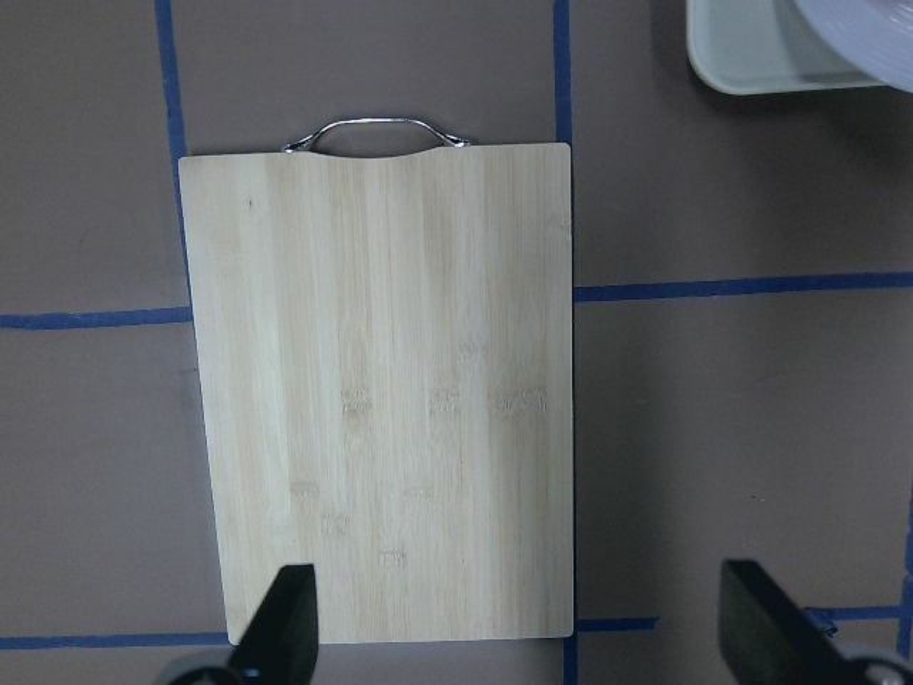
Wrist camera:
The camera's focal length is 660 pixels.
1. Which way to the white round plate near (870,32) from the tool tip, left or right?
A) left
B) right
B
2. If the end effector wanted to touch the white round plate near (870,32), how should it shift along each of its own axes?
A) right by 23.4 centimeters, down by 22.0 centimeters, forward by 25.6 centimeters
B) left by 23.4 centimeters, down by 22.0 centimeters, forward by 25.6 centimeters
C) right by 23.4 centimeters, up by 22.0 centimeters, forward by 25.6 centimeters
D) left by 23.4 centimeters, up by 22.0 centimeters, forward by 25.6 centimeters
C
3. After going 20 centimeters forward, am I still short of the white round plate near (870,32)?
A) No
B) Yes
B
